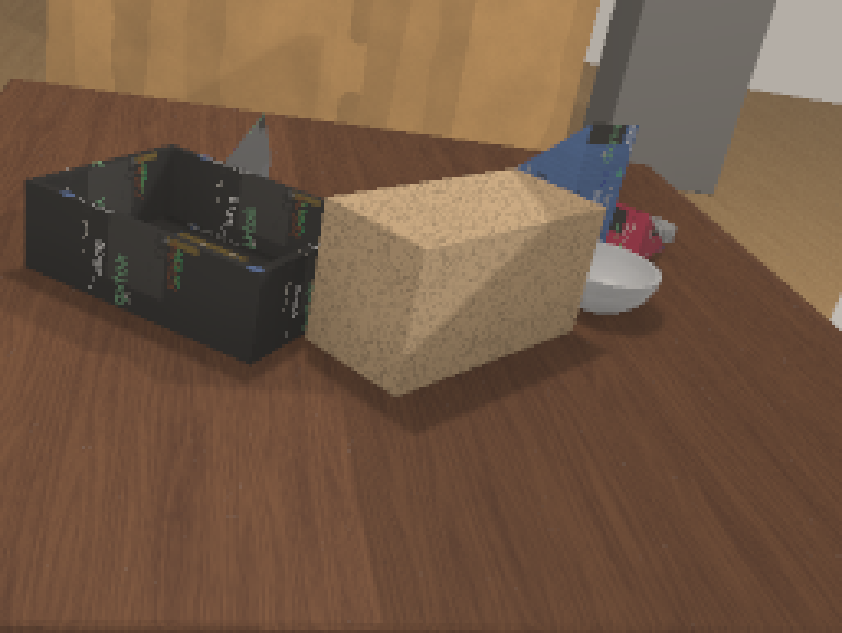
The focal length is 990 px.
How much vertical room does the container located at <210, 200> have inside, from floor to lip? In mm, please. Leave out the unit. 51
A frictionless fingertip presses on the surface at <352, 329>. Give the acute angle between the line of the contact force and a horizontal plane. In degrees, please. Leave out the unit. 0
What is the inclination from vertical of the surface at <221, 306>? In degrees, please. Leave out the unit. 0
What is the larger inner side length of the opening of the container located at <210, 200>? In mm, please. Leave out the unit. 162
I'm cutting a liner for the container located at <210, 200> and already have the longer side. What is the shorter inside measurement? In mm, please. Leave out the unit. 123
